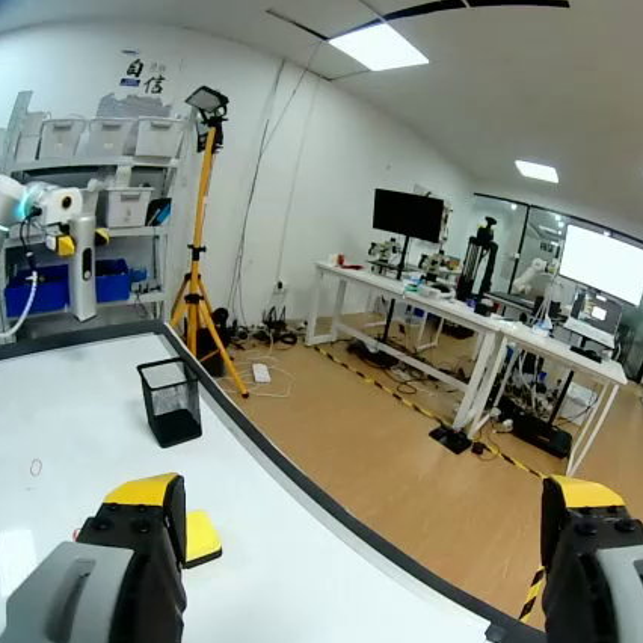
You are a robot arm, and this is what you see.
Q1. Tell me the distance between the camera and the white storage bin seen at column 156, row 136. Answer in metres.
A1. 1.194 m.

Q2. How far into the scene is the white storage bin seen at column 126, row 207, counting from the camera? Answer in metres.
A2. 1.283 m.

